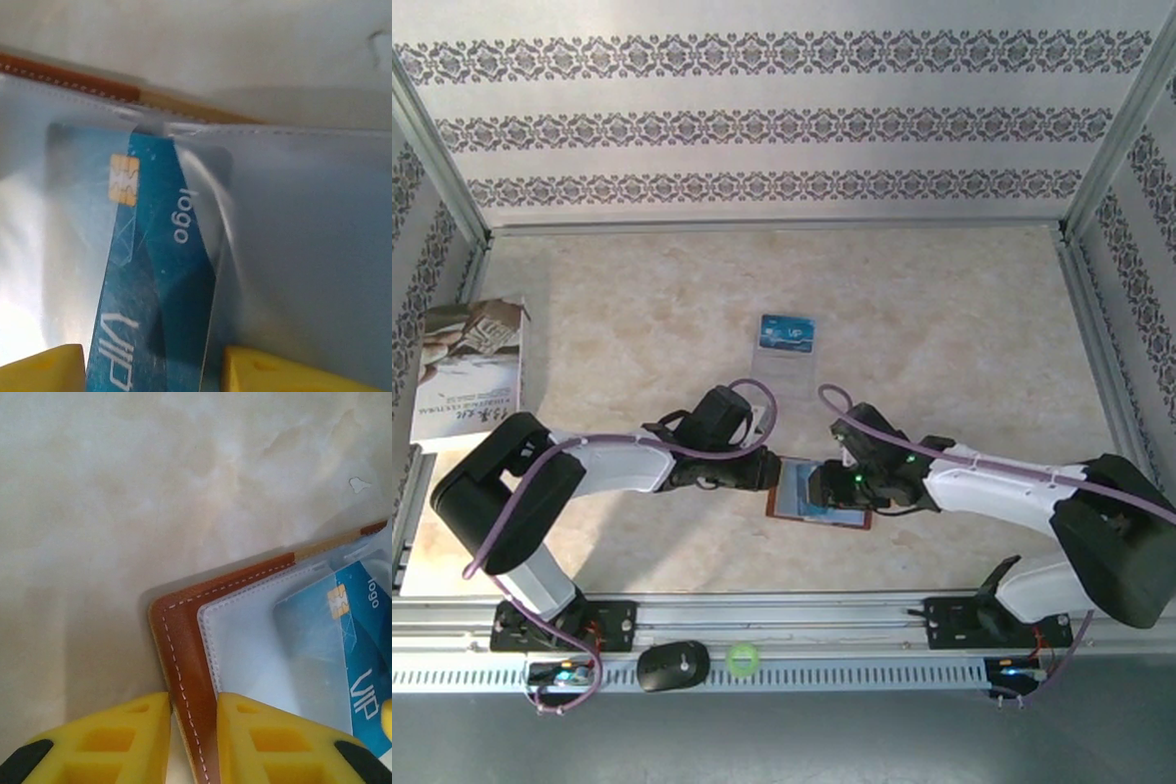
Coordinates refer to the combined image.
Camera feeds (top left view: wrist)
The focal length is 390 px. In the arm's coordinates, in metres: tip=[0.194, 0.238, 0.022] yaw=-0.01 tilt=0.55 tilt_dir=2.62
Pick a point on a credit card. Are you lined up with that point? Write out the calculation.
Credit card: at (152, 303)
Where the gripper would land: (156, 362)
Gap right in the picture ≈ -0.001 m
Gap up in the picture ≈ 0.015 m
Picture right, in the arm's axes = (cos(yaw), sin(yaw)) = (cos(-0.01), sin(-0.01)) = (1.000, -0.010)
Picture up, in the arm's axes = (-sin(yaw), cos(yaw)) = (0.010, 1.000)
Move = gap right × picture right + gap up × picture up = -0.001 × (1.000, -0.010) + 0.015 × (0.010, 1.000) = (-0.001, 0.015) m
New position = tip + move = (0.194, 0.238) + (-0.001, 0.015) = (0.193, 0.253) m
Distance to move = √((-0.001)² + 0.015²) = 0.015 m
Lined up (within 0.02 m)? 0.015 < 0.02, so yes
